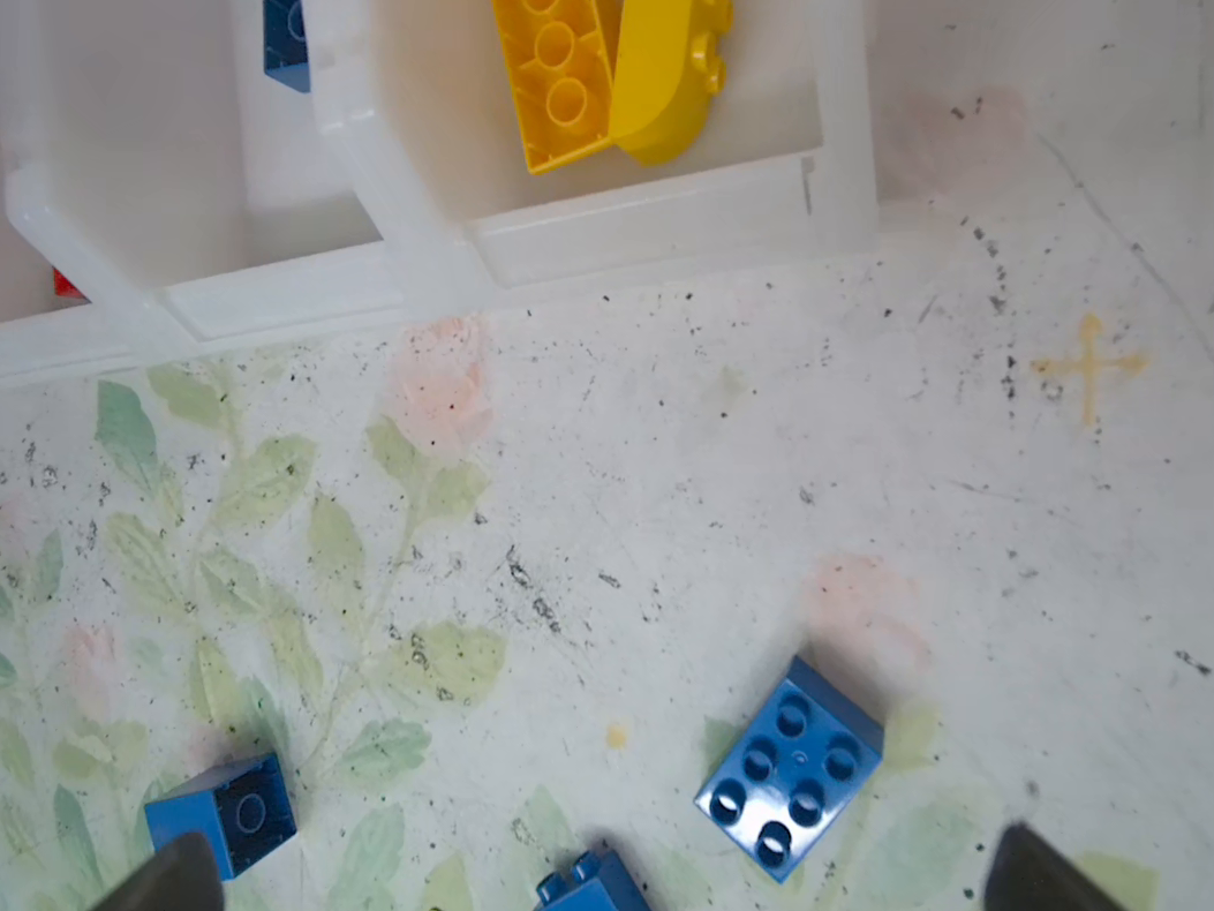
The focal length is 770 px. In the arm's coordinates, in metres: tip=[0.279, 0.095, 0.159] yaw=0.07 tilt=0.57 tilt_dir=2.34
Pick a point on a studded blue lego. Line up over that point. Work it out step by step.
Studded blue lego: pixel (796, 772)
Spot straight below the gripper: (797, 581)
Gap right in the image ~ 0.004 m
Gap up in the image ~ -0.046 m
Image right, in the arm's axes = (cos(yaw), sin(yaw)) = (cos(0.07), sin(0.07)) = (0.998, 0.070)
Image up, in the arm's axes = (-sin(yaw), cos(yaw)) = (-0.070, 0.998)
Move = gap right * image right + gap up * image up = 0.004 * (0.998, 0.070) + (-0.046) * (-0.070, 0.998) = (0.007, -0.046) m
New position = tip + move = (0.279, 0.095) + (0.007, -0.046) = (0.286, 0.049) m
Length of the move = sqrt(0.007**2 + (-0.046)**2) = 0.047 m
Already lined up (within 0.02 m)? 0.047 >= 0.02, so no
